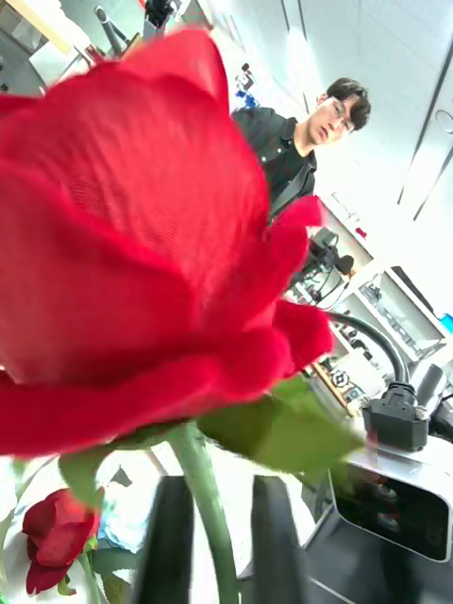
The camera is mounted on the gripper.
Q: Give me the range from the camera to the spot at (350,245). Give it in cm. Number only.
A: 523.3
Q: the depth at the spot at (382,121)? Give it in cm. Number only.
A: 410.1
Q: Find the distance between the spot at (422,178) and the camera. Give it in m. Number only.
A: 4.289
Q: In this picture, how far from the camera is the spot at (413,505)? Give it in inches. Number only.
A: 5.2
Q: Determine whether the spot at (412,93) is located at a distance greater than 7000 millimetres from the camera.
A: No
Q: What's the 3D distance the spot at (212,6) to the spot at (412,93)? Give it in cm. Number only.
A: 318.1
